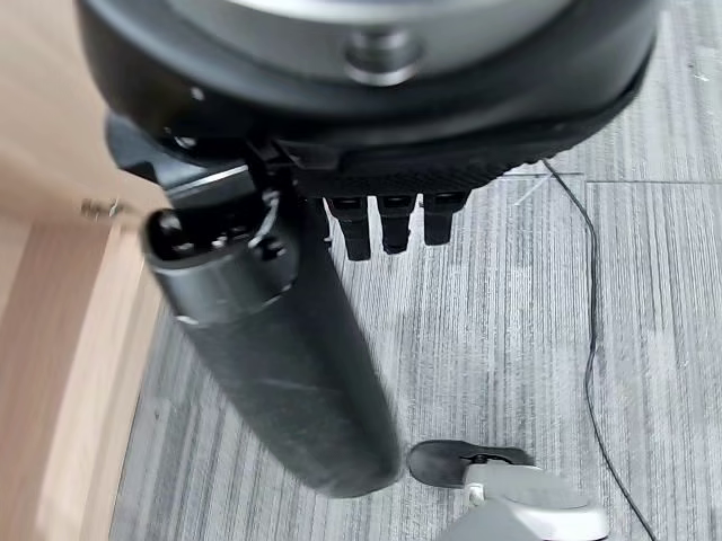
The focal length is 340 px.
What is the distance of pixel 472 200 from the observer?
0.65 meters

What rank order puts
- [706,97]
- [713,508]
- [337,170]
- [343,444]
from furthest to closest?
1. [706,97]
2. [713,508]
3. [343,444]
4. [337,170]

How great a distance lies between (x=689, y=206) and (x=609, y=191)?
126mm

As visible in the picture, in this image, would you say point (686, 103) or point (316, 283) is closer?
point (316, 283)

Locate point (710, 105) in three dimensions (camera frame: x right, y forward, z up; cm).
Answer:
(64.1, 61.1, 32.4)

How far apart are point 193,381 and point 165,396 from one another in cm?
6.5

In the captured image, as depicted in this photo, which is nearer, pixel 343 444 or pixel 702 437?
pixel 343 444

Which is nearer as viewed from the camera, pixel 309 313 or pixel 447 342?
pixel 309 313

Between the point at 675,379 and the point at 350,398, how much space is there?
2.210 feet

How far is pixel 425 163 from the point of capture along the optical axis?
0.06 metres

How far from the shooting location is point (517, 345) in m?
0.57

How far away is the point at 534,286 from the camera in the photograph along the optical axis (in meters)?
0.59

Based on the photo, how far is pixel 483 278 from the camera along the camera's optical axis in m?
0.61

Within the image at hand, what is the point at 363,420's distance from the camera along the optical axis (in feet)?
0.28

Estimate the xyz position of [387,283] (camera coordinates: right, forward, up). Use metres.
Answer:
(0.053, 0.642, -0.002)

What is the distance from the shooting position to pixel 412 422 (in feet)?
1.88

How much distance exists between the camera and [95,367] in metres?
0.64

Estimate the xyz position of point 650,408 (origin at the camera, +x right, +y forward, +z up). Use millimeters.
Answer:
(445, 521, -193)

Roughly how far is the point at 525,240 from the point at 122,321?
76.0 centimetres

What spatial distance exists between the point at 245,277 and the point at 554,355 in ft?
2.02

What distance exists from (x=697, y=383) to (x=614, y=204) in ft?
1.03

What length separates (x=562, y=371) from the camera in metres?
0.55

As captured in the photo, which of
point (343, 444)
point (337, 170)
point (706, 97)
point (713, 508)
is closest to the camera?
point (337, 170)
